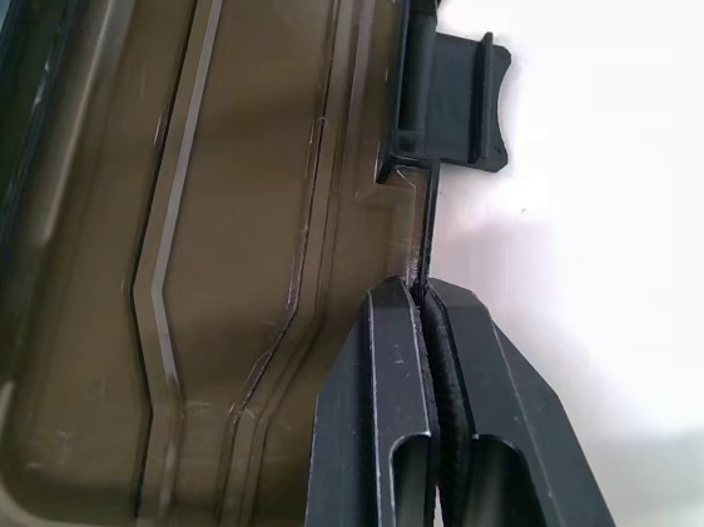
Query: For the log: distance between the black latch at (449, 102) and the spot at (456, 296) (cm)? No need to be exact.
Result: 5 centimetres
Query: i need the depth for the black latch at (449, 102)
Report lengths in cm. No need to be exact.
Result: 11 centimetres
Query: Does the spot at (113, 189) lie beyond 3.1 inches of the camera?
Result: yes
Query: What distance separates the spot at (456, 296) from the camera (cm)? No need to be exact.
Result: 8 centimetres
